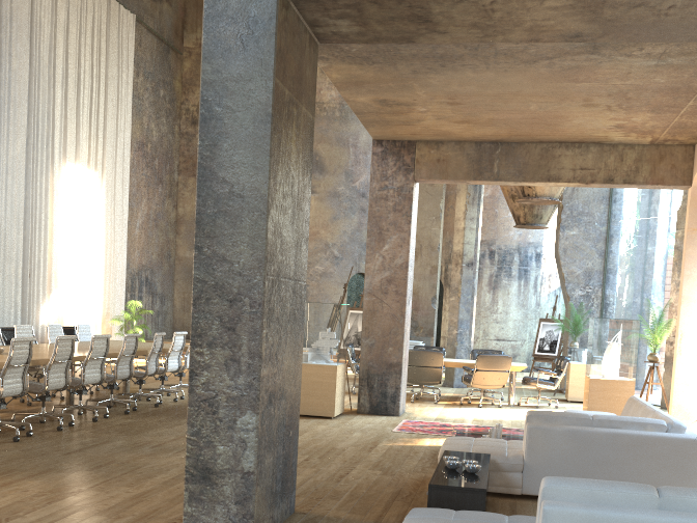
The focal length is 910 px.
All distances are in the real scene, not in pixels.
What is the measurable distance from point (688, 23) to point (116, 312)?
64.1 ft

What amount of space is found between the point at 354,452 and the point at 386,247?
436 centimetres

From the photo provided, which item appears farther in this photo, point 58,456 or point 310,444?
point 310,444

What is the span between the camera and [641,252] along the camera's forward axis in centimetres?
4540

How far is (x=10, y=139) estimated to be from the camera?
1834 cm

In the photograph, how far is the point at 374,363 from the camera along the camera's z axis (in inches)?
508

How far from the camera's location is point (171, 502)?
21.0 ft

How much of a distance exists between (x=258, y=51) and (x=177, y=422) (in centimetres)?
641

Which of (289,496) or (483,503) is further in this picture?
(289,496)

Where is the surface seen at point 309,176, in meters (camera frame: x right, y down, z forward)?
(-0.27, -0.57, 6.39)

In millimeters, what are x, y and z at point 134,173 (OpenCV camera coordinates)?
(-5716, -2308, 24727)

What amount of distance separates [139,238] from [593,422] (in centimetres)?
1950

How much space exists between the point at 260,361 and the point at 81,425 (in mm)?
5526

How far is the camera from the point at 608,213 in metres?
18.8

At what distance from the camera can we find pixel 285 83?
564 centimetres

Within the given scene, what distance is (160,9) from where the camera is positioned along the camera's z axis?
26.4 meters

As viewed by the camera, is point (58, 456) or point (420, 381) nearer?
point (58, 456)

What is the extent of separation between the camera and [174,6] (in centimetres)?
2744

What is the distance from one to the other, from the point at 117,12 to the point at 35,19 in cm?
423

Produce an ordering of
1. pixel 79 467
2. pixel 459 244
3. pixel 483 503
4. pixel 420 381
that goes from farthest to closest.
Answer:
pixel 459 244 → pixel 420 381 → pixel 79 467 → pixel 483 503

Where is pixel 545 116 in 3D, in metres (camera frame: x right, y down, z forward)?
(2.31, -1.67, 11.15)

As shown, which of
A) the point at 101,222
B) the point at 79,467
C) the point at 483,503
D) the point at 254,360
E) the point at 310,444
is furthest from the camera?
the point at 101,222

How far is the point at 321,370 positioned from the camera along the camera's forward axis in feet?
39.7
